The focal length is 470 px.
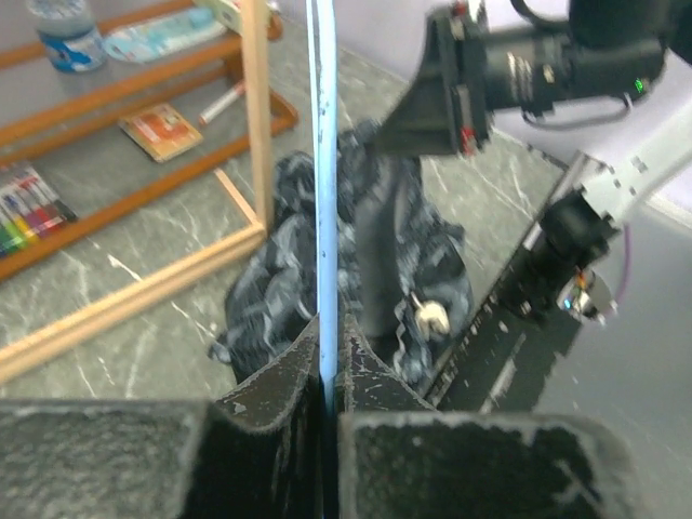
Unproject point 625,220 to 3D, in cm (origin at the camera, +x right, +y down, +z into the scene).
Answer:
(33.0, -4.7, 54.1)

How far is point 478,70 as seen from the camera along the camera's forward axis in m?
0.301

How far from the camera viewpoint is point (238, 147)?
0.730 metres

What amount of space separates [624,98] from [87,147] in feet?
2.315

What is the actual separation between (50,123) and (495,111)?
48.3 centimetres

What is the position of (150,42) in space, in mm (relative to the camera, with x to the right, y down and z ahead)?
(-258, -287, 620)

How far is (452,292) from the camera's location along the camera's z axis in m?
0.470

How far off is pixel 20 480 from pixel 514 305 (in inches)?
26.00

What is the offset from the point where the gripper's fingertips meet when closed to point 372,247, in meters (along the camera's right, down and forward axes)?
(0.026, -0.029, 0.250)

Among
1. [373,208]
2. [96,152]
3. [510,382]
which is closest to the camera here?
[373,208]

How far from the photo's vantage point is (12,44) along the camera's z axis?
592 mm

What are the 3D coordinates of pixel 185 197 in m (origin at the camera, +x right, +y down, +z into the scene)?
(-0.233, -0.090, 0.683)

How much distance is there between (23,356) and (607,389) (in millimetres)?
688

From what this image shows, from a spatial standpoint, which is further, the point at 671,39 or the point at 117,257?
the point at 117,257

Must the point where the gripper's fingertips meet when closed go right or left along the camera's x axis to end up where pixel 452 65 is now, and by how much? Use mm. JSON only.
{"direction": "right", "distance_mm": 74}

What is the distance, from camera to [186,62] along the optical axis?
60.4cm

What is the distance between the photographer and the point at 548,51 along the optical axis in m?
0.295

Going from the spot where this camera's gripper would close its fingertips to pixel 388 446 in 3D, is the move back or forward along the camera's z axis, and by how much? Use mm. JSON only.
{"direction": "back", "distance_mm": 117}

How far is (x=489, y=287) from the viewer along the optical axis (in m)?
0.657

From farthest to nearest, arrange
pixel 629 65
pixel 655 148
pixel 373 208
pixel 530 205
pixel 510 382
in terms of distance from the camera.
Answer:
pixel 530 205
pixel 510 382
pixel 655 148
pixel 373 208
pixel 629 65

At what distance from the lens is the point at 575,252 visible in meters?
0.569

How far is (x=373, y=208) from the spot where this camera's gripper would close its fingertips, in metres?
0.245

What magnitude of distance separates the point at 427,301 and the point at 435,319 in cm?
2.0

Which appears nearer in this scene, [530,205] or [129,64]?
[129,64]

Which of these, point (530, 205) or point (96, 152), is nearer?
point (96, 152)

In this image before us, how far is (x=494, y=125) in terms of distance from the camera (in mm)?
880

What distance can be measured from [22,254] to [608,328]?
77.2 centimetres
